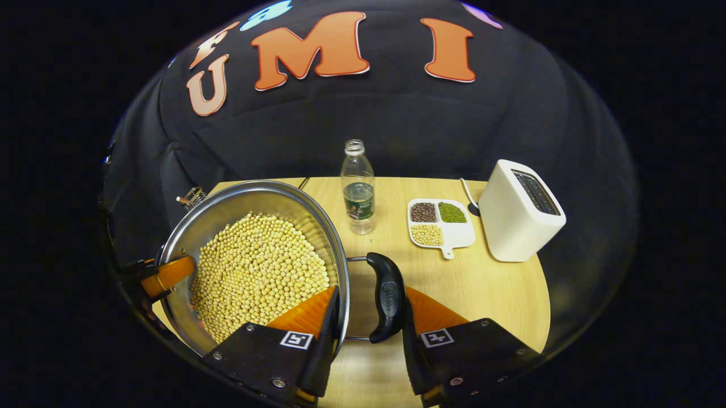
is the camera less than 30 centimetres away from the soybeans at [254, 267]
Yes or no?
yes
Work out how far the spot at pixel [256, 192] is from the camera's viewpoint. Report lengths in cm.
19.9 centimetres
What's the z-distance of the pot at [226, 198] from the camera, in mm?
196 millimetres
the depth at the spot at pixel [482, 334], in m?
0.056 metres
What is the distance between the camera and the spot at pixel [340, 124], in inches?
19.4 inches
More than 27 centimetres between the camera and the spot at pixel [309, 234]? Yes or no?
no
